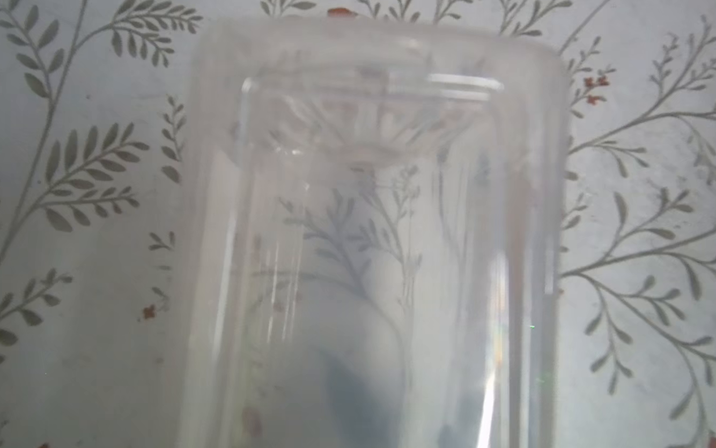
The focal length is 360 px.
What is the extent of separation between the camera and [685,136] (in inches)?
5.61

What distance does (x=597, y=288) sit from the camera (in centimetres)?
12.8

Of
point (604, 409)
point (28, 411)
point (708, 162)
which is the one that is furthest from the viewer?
point (708, 162)

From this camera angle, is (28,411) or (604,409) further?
(604,409)

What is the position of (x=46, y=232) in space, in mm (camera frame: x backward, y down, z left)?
(-110, 3, 99)

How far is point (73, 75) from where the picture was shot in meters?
0.12

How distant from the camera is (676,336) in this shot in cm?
12.8

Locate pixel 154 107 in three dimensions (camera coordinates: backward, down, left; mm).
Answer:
(-121, -37, 70)

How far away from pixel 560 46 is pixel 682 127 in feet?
0.17

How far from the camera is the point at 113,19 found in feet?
0.41

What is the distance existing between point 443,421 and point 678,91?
14.5cm

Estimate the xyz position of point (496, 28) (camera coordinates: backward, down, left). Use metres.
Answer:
(-0.142, -0.069, -0.051)

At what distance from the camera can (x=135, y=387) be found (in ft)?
0.34

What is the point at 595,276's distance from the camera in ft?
0.42

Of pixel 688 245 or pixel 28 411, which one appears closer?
pixel 28 411

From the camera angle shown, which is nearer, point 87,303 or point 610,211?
point 87,303

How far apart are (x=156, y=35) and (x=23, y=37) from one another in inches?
1.75

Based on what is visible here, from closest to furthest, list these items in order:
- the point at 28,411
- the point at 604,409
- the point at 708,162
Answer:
1. the point at 28,411
2. the point at 604,409
3. the point at 708,162

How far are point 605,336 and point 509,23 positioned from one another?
0.366 feet

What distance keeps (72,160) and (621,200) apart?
190mm

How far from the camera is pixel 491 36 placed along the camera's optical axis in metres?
0.14

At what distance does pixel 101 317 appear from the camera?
10.7 centimetres

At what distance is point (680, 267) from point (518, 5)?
107 mm
